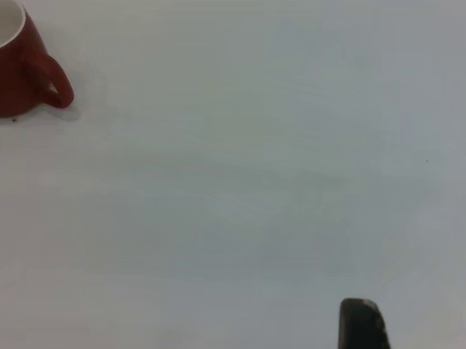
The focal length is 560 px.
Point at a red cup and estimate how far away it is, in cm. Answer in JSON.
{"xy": [10, 68], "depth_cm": 49.5}
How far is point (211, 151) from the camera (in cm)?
55.1
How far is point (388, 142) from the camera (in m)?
0.571
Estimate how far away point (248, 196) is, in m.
0.528
